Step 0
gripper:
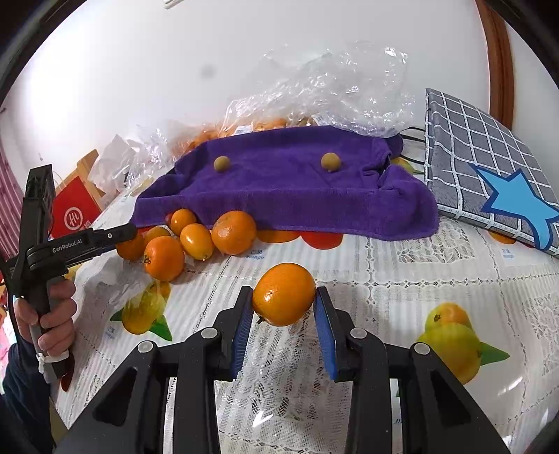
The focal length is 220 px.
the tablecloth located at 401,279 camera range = 140 mm.
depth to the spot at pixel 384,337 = 114 mm.
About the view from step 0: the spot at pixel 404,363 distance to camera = 60 mm.
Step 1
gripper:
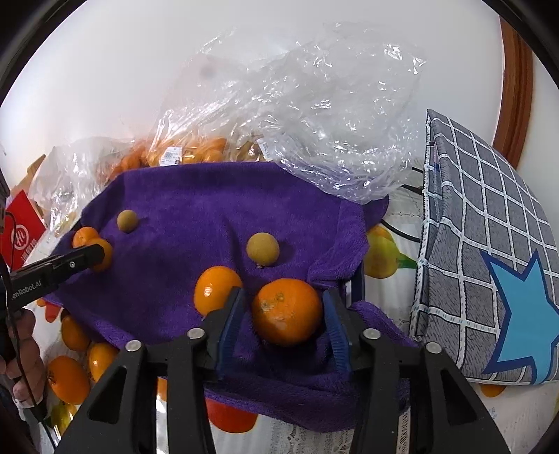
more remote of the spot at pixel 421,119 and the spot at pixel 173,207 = The spot at pixel 421,119.
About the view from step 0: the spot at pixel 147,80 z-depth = 445 mm.
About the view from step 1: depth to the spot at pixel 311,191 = 199 mm.
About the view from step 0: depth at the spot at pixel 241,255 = 194 mm.
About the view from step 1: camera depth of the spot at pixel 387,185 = 166 mm.
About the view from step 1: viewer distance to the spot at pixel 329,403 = 72 mm.
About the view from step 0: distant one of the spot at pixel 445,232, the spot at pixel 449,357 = The spot at pixel 445,232.
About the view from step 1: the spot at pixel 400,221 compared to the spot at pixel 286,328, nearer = The spot at pixel 286,328.
